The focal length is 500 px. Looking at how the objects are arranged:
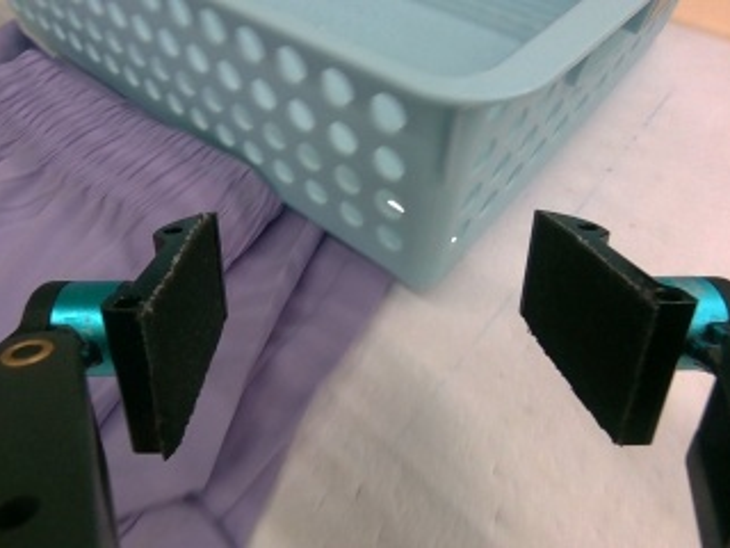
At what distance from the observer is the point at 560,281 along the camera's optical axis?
10.0 cm

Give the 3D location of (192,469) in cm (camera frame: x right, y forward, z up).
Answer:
(-4.9, 13.8, -5.6)

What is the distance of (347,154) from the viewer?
143mm

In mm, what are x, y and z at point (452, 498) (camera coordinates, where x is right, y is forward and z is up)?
(24, 140, -63)

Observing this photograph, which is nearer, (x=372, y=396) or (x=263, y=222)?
(x=372, y=396)

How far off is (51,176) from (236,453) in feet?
0.402

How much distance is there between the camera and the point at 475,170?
0.444 ft

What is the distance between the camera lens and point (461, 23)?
0.261 meters

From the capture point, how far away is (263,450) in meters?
0.146

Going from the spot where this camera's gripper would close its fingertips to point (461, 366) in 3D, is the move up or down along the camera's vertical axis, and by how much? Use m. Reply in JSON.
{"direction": "down", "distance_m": 0.023}

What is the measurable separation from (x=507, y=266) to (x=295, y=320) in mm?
79

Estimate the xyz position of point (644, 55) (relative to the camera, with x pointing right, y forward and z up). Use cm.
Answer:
(13.7, 25.1, 10.7)

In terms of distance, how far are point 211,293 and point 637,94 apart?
0.224 meters

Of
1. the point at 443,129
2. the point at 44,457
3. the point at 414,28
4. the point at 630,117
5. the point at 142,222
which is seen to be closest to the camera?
the point at 44,457

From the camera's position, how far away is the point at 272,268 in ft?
0.551

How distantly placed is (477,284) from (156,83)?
5.55 inches

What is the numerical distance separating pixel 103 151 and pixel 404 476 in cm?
15.5

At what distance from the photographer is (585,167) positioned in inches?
8.25

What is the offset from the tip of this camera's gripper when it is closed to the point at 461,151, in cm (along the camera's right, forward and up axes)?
(2.1, 0.9, 3.6)

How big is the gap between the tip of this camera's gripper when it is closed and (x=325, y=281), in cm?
6.6

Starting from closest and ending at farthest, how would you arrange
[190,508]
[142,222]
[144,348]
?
[144,348] → [190,508] → [142,222]

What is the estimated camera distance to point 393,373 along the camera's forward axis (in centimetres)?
16.0

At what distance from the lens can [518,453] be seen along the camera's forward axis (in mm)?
146

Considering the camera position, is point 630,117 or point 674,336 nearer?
point 674,336

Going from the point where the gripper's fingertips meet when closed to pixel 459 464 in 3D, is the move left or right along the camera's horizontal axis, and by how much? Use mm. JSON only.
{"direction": "right", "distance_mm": 25}

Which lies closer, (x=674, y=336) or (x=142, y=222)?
(x=674, y=336)

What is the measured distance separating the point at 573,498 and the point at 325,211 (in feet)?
0.374
